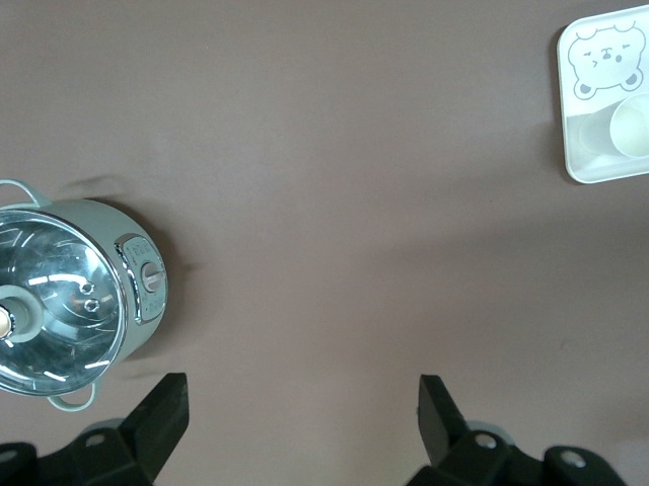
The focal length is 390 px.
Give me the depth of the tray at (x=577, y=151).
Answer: Approximately 55.4 centimetres.
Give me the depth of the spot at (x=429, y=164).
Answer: Approximately 57.0 centimetres.
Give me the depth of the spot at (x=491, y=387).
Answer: Approximately 63.0 centimetres.
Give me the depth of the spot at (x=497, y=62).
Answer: Approximately 54.3 centimetres.
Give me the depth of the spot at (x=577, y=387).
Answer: Approximately 62.6 centimetres.
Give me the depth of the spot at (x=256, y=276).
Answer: Approximately 60.7 centimetres.
